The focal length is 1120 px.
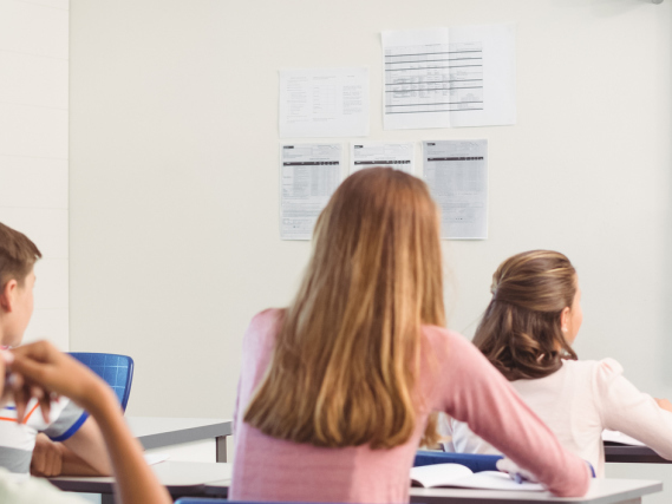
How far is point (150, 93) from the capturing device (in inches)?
165

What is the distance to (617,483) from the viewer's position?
1.81 m

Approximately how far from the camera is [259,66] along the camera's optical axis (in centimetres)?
404

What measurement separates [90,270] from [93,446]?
2191 millimetres

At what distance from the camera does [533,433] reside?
5.00 feet

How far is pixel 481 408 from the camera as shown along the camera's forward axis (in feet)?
4.91

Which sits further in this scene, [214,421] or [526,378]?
[214,421]

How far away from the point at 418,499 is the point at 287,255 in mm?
2319

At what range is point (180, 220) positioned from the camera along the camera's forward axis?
4.16 metres

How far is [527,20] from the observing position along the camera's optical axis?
3716mm

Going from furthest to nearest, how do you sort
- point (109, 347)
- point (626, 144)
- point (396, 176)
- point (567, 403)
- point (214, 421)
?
point (109, 347)
point (626, 144)
point (214, 421)
point (567, 403)
point (396, 176)

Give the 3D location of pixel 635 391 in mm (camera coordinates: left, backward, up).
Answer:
(-564, -2089, -262)

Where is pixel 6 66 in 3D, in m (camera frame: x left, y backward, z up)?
(1.16, -3.99, 0.65)

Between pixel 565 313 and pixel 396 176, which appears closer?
pixel 396 176

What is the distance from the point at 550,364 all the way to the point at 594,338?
170 cm

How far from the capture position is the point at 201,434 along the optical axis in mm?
2840

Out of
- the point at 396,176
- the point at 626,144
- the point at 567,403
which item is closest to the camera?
the point at 396,176

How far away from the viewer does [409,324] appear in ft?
4.77

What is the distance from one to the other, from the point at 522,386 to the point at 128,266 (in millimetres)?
2460

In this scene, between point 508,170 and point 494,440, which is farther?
point 508,170

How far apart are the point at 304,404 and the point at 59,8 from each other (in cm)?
315

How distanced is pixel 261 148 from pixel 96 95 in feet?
2.26

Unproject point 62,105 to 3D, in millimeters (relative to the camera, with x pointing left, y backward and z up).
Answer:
(1018, -4220, 545)
